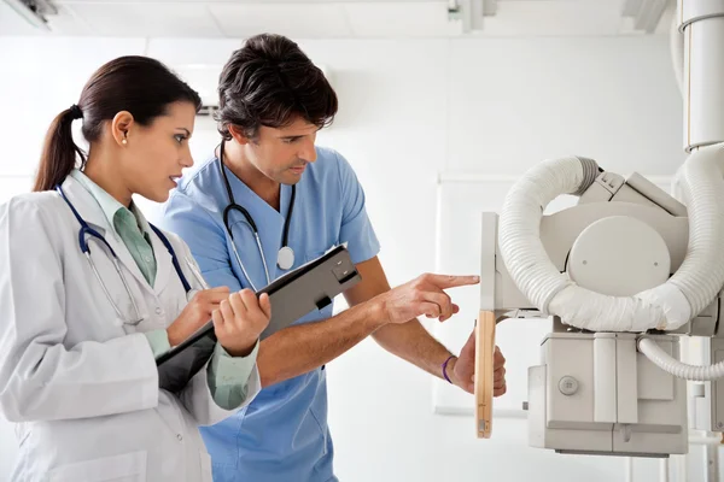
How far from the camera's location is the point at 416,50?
3879 millimetres

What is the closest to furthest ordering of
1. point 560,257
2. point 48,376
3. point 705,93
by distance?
point 48,376 < point 560,257 < point 705,93

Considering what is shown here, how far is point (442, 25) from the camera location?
376 centimetres

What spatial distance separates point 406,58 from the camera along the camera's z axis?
12.7 ft

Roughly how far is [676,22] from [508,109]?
1623 mm

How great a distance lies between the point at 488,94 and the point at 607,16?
600 millimetres

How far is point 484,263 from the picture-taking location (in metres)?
1.42

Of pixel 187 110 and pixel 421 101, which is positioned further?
pixel 421 101

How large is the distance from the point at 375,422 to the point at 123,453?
8.42 feet

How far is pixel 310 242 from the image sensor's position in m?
2.04

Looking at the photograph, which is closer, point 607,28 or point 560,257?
point 560,257

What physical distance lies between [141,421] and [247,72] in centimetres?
89

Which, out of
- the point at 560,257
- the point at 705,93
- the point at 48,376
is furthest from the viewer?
the point at 705,93

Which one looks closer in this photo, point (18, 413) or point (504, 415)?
point (18, 413)

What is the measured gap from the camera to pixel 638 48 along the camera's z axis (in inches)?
149

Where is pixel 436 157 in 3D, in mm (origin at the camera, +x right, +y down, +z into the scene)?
(333, -376, 3824)

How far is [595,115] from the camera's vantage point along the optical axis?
12.4 feet

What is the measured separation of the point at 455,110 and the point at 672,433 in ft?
8.60

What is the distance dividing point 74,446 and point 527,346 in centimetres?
267

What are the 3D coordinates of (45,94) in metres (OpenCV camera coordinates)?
(-1.51, -0.70, 4.05)

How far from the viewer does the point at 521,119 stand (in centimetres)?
380

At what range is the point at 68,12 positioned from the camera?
150 inches

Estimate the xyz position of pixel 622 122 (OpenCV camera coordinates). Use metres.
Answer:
(1.15, -0.52, 3.76)
